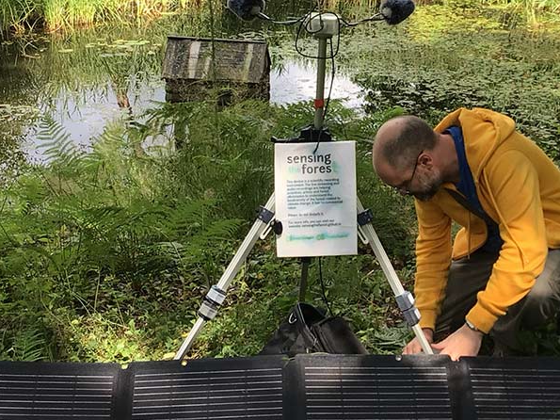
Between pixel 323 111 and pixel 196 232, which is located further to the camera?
pixel 196 232

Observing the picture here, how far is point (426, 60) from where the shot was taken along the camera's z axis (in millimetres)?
9753

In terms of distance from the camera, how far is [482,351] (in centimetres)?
384

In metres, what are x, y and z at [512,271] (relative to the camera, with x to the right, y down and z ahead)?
(0.82, 0.22, 3.12)

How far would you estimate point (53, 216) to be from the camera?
4.80m

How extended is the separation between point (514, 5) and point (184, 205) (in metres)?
8.75

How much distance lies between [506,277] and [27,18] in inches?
362

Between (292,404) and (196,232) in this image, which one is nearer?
(292,404)

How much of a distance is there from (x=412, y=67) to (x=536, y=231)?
6643 millimetres

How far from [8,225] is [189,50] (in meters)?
3.15

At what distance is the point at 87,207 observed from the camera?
4.64 metres

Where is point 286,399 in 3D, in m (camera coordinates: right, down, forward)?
(0.03, 0.66, 3.19)

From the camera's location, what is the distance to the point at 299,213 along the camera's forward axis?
317 centimetres

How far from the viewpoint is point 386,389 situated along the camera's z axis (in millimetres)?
3195

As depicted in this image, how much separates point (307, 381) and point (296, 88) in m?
6.15

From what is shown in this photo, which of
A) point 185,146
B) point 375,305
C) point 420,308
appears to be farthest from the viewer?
point 185,146

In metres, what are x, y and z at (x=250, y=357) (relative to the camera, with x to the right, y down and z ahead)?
(-0.10, 0.54, 3.35)

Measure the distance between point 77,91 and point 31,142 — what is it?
1571mm

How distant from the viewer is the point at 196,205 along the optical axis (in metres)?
4.37

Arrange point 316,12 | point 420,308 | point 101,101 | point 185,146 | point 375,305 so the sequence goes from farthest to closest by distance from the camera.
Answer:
point 101,101 > point 185,146 > point 375,305 > point 420,308 > point 316,12

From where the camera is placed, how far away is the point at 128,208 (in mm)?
4735

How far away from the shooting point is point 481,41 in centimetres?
1039

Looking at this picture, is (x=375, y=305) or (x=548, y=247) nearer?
(x=548, y=247)
